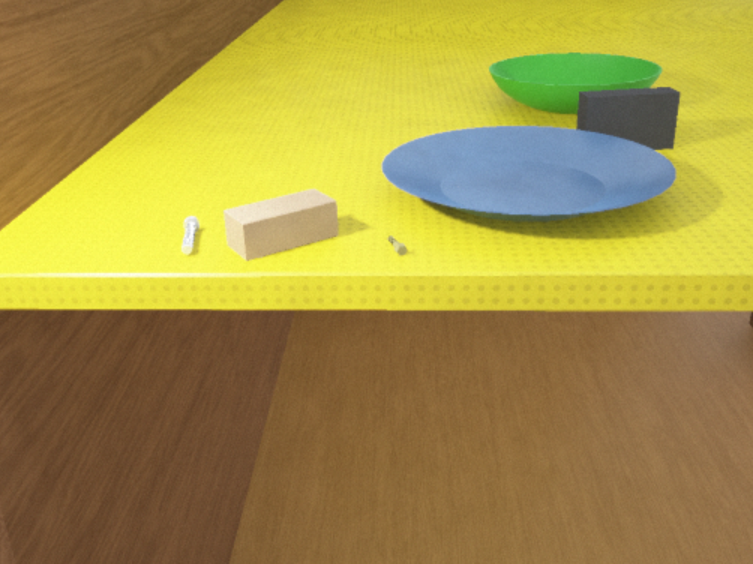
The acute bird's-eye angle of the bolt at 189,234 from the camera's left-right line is 82 deg.
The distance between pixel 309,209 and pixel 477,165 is 0.22 metres.
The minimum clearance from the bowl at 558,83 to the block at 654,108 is 0.07 metres.
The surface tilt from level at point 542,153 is 20 deg.
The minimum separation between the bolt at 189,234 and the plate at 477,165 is 0.16 metres.
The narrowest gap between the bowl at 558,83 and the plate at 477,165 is 0.10 metres.
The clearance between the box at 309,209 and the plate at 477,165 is 0.06 metres.
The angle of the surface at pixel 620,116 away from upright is 0 deg.
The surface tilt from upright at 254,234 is 0 deg.
